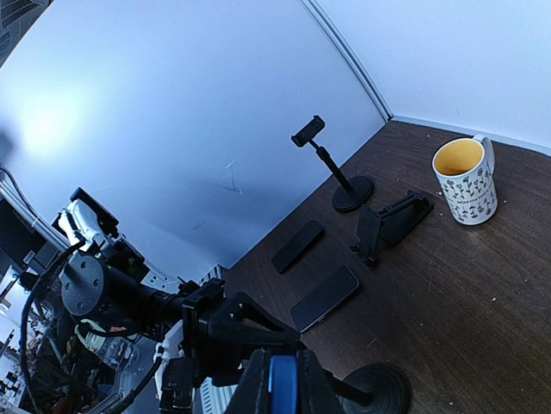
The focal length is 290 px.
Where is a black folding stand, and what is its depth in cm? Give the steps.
Pixel: (394, 222)
Edge pixels: (354, 251), (414, 191)
Span in the image = sqrt((414 - 354)^2 + (251 - 191)^2) = 85 px
Real span ≈ 16.4 cm
Distance = focal length * real span / span in the image = 290 * 16.4 / 85 = 56.0 cm
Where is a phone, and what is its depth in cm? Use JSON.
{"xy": [328, 295], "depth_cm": 52.4}
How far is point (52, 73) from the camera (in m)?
0.564
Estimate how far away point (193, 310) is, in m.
0.230
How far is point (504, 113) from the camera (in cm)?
44.6
